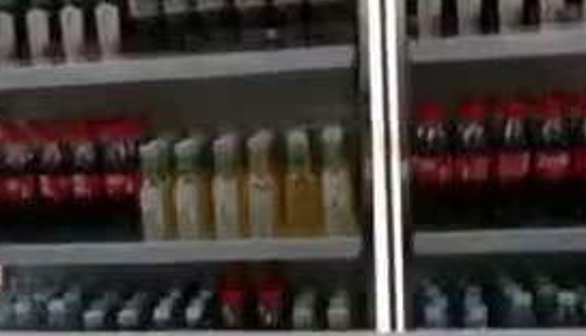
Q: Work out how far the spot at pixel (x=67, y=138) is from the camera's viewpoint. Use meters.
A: 1.463 meters
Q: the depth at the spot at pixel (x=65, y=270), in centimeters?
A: 163.4 centimeters
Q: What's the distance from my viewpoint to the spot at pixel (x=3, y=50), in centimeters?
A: 145.8 centimeters
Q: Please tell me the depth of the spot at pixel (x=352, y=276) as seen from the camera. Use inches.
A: 59.5 inches
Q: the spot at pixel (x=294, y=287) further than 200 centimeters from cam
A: nope
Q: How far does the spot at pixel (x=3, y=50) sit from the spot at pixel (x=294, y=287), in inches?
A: 30.7 inches
